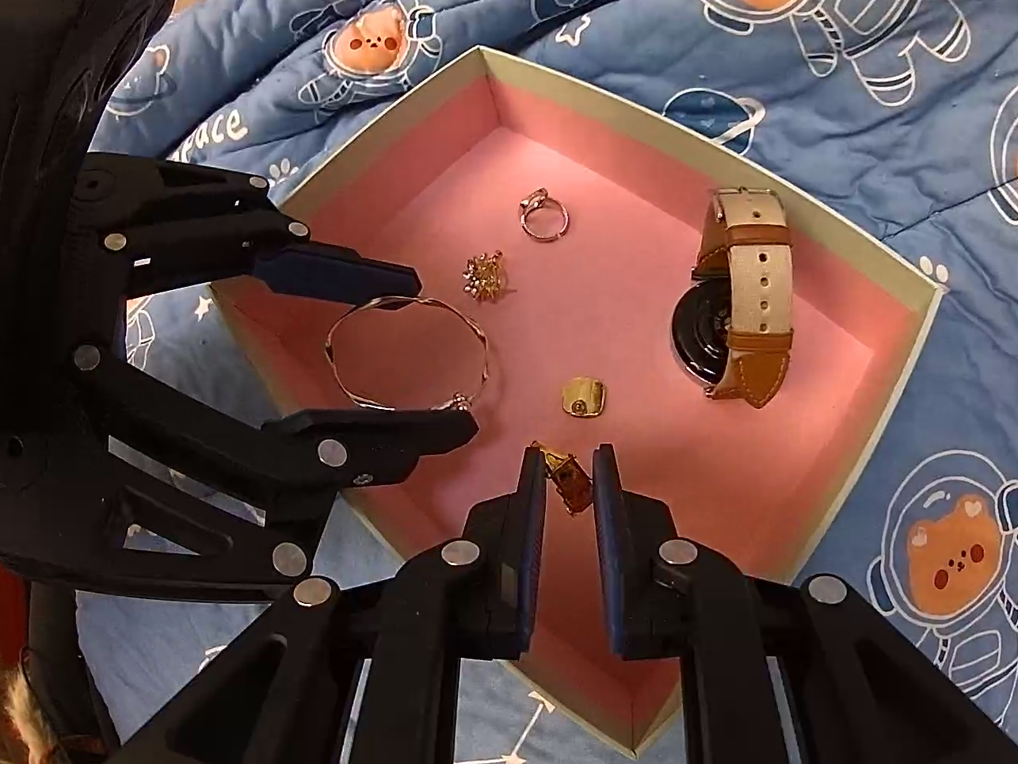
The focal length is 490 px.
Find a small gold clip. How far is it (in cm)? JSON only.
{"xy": [573, 485], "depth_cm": 14.7}
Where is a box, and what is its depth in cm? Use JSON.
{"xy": [428, 185], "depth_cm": 21.0}
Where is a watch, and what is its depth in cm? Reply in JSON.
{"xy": [745, 245], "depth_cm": 11.5}
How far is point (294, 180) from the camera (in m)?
0.22
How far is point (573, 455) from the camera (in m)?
0.15
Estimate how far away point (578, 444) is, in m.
0.16
